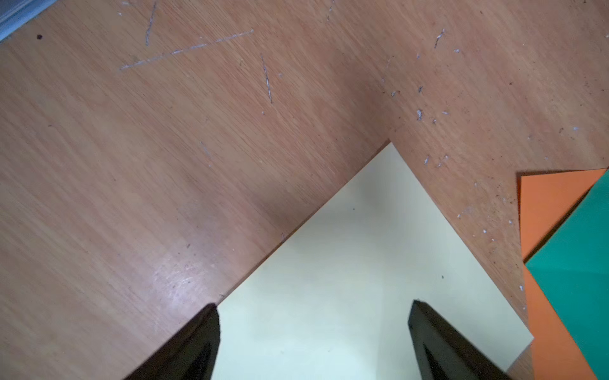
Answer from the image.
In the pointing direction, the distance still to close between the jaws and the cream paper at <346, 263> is 5.5 centimetres.
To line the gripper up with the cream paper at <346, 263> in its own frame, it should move 2.5 centimetres to the right and 2.6 centimetres down.
